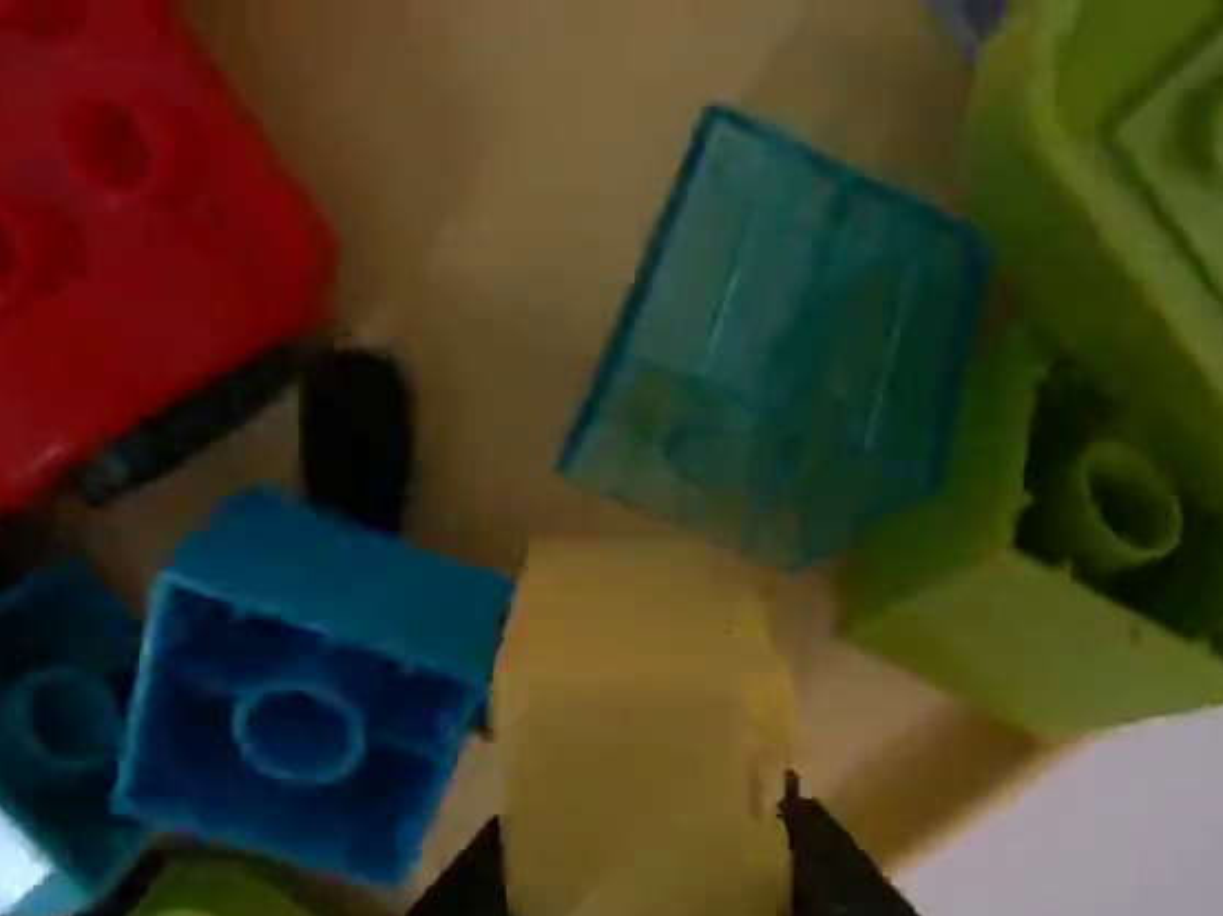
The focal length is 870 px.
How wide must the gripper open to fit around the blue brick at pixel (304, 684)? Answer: 0.033 m
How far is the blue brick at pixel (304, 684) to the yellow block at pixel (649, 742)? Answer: 0.039 m
